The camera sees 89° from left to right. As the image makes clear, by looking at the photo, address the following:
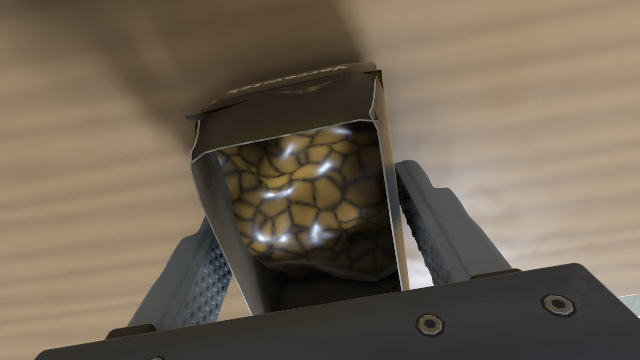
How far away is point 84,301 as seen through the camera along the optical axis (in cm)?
20.8

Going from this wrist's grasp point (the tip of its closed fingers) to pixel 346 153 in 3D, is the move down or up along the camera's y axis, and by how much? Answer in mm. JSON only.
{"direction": "up", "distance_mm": 19}

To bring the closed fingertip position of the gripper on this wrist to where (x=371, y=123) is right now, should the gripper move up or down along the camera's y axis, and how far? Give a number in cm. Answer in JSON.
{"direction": "up", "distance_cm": 2.9}

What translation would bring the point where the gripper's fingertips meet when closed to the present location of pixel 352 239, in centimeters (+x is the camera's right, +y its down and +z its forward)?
(1.7, 2.1, 0.8)

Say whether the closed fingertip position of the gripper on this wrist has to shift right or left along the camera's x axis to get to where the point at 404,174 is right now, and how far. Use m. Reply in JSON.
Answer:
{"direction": "right", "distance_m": 0.036}

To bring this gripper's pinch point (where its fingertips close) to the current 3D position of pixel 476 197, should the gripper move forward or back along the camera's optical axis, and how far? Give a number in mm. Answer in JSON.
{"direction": "forward", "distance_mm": 24}

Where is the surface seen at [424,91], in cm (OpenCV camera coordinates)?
(4.8, -4.1, 15.2)

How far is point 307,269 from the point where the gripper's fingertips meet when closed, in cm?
5.0

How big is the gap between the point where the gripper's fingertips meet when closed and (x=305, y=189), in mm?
10

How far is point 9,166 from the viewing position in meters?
0.167

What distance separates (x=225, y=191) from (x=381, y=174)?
6.5 cm

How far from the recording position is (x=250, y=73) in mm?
148

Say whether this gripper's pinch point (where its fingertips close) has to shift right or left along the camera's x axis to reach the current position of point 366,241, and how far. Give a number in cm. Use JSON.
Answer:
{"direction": "right", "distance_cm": 2.4}

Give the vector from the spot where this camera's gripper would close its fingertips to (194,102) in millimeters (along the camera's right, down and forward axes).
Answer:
(-57, -44, 1)

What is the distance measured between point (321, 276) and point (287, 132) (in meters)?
0.113

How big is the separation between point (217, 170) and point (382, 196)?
0.069 meters

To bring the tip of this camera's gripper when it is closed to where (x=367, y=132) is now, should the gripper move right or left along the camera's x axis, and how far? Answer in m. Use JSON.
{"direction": "right", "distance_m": 0.019}

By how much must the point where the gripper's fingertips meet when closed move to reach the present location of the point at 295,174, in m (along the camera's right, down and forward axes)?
(-0.009, -0.010, -0.016)

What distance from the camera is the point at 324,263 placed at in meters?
0.168

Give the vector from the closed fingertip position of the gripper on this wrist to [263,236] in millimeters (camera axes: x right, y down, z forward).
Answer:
(-23, 16, -9)
